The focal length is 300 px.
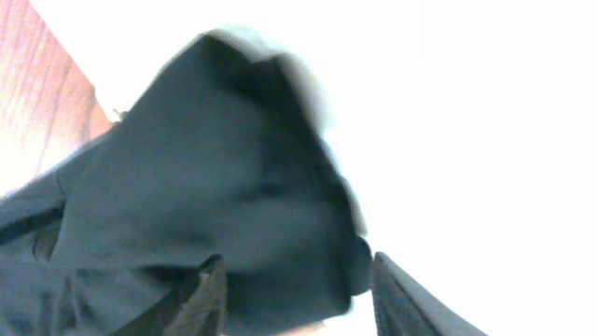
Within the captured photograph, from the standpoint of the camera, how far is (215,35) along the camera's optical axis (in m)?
0.125

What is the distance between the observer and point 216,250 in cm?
12.7

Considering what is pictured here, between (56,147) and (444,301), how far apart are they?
0.247 m

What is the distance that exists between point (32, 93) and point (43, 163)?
0.049m

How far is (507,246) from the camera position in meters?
0.116

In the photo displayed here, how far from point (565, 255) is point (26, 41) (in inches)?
11.49

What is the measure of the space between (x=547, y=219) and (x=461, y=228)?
2.8 centimetres

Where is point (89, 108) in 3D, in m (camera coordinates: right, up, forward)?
(-0.124, 0.035, 0.180)

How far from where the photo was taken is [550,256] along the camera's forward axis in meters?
0.113

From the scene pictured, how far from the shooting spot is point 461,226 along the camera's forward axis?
12.0cm

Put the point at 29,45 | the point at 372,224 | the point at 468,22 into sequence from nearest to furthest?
the point at 468,22
the point at 372,224
the point at 29,45

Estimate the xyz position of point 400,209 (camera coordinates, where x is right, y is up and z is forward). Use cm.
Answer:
(4.4, -1.8, 12.6)

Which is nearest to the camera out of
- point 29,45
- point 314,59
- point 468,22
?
point 468,22

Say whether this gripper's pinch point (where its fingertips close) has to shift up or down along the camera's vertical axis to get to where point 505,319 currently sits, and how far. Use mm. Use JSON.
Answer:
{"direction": "down", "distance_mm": 31}

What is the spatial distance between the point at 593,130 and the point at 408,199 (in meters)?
0.061

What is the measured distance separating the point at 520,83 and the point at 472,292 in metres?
0.087

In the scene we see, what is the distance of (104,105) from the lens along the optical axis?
16.2 centimetres

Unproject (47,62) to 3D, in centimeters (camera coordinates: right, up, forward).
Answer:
(-14.9, 6.3, 18.0)

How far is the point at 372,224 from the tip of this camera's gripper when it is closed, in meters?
0.052

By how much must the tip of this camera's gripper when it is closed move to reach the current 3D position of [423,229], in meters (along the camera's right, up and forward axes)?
(0.053, 0.009, 0.031)

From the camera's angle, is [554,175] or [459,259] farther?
[459,259]

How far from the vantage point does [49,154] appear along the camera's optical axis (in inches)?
8.09

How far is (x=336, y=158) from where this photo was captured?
0.126 metres

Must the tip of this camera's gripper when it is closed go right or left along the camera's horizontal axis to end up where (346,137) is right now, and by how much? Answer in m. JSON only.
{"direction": "right", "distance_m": 0.021}

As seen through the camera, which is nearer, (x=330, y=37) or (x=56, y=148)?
(x=330, y=37)

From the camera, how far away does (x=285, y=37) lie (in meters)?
0.113

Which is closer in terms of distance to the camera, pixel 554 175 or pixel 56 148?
pixel 554 175
